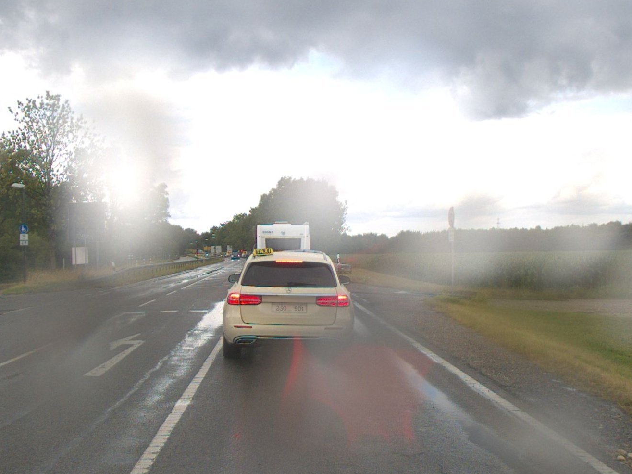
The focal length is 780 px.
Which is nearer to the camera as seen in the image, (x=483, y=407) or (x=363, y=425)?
(x=363, y=425)

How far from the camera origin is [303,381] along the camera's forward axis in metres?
9.71

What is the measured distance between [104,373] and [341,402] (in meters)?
3.29

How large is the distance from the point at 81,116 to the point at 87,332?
134 ft

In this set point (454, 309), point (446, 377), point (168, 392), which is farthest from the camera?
point (454, 309)

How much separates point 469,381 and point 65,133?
47.2m

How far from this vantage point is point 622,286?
34290 mm

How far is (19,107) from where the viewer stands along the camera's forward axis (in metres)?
51.2

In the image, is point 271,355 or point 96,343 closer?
point 271,355

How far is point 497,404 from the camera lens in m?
7.95

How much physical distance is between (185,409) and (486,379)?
390 centimetres

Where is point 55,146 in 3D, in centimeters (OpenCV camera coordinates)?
(-1815, -598, 5337)

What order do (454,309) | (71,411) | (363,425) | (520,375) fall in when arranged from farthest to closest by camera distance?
(454,309), (520,375), (71,411), (363,425)

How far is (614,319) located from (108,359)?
49.8 feet

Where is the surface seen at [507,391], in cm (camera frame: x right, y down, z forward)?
(211, 162, 866)

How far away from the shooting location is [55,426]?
21.5 ft

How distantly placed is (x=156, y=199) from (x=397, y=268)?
72.3 feet

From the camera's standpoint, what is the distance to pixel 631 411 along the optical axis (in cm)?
795

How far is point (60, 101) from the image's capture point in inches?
2018

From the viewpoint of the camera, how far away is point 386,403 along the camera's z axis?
7.85 metres

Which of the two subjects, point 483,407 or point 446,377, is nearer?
point 483,407

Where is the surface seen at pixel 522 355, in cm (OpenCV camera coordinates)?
(328, 180, 1245)

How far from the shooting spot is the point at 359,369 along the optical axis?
10115 millimetres
